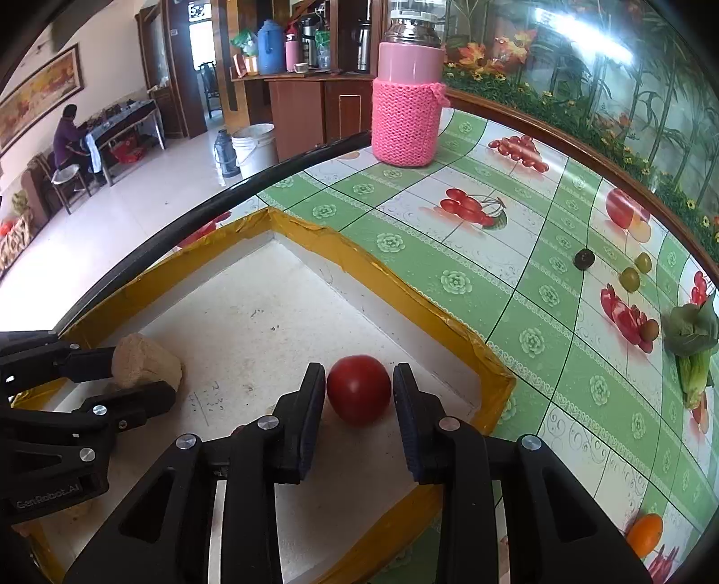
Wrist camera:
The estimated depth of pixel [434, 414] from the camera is 8.5 cm.
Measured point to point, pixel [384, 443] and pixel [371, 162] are 28.5 cm apart.
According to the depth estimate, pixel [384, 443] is 11.9 cm from the camera.
